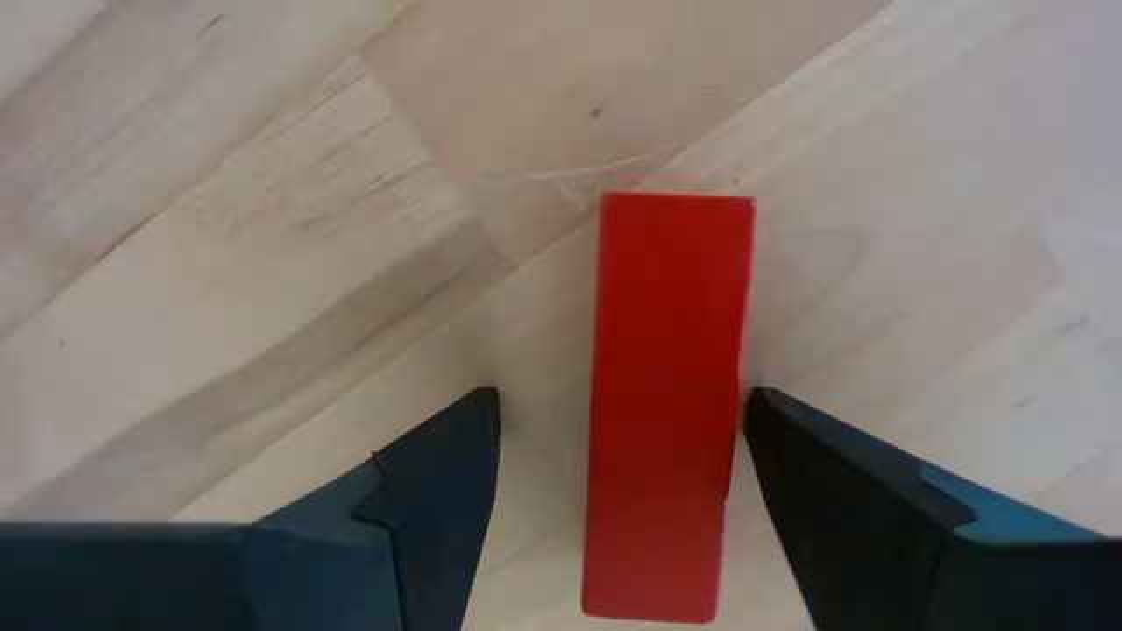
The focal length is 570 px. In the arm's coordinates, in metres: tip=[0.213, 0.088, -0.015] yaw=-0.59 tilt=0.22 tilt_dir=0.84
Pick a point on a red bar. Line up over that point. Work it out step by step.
Red bar: at (667, 404)
Where the gripper would land: (618, 419)
Gap right in the picture ~ 0.007 m
Gap up in the picture ~ 0.008 m
Picture right, in the arm's axes = (cos(yaw), sin(yaw)) = (cos(-0.59), sin(-0.59)) = (0.831, -0.556)
Picture up, in the arm's axes = (-sin(yaw), cos(yaw)) = (0.556, 0.831)
Move = gap right * picture right + gap up * picture up = 0.007 * (0.831, -0.556) + 0.008 * (0.556, 0.831) = (0.010, 0.003) m
Target = tip + move = (0.213, 0.088) + (0.010, 0.003) = (0.223, 0.091) m
Length of the move = sqrt(0.010**2 + 0.003**2) = 0.010 m
Lined up to begin with (within 0.02 m)? 0.010 < 0.02, so yes
